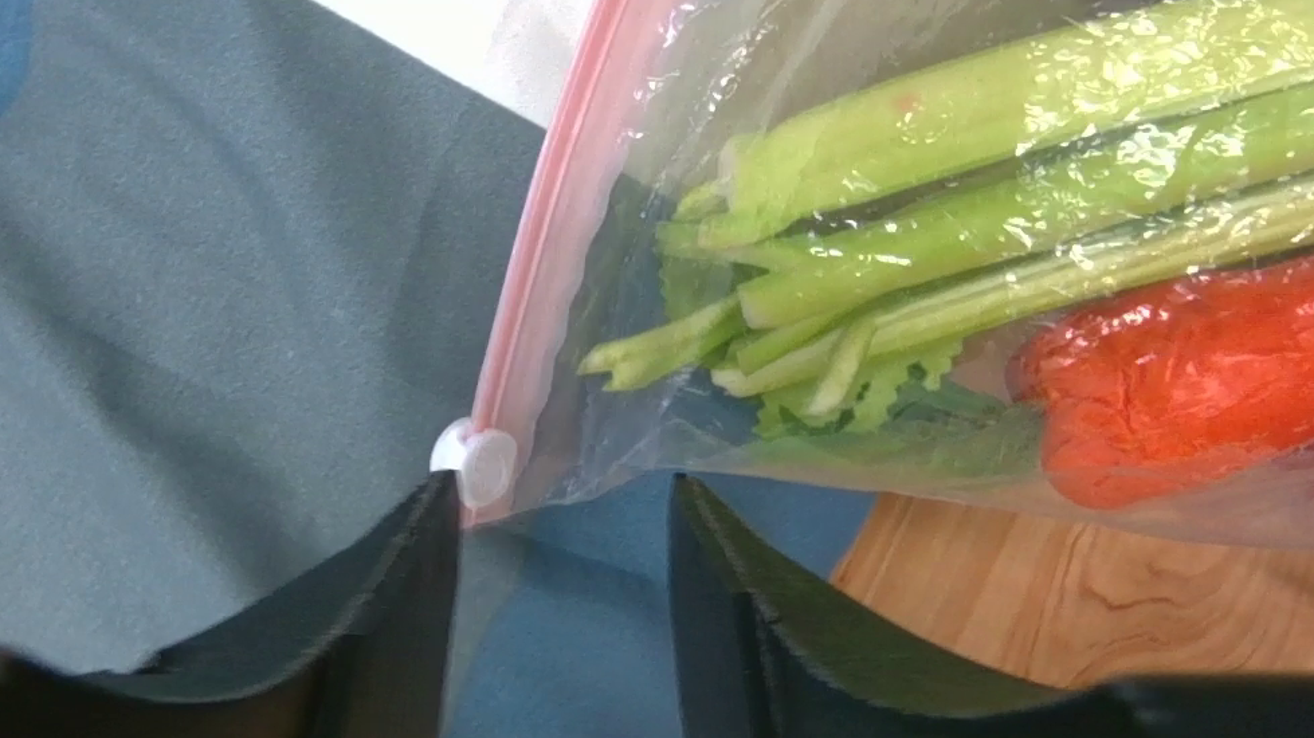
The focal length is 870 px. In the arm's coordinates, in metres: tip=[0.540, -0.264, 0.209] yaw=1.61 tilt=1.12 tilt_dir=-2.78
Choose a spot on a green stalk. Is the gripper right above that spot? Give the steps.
Green stalk: at (1235, 42)
Going straight down, the gripper lands at: (767, 505)
Offset right in the picture ≈ 0.102 m
Offset up in the picture ≈ 0.079 m
Picture right, in the arm's axes = (cos(yaw), sin(yaw)) = (cos(1.61), sin(1.61)) = (-0.039, 0.999)
Picture up, in the arm's axes = (-sin(yaw), cos(yaw)) = (-0.999, -0.039)
Move = offset right · picture right + offset up · picture up = 0.102 · (-0.039, 0.999) + 0.079 · (-0.999, -0.039) = (-0.083, 0.099) m
Goal = tip + move = (0.540, -0.264) + (-0.083, 0.099) = (0.457, -0.165) m
Length of the move = √((-0.083)² + 0.099²) = 0.129 m
Lined up (within 0.02 m)? 0.129 ≥ 0.02, so no
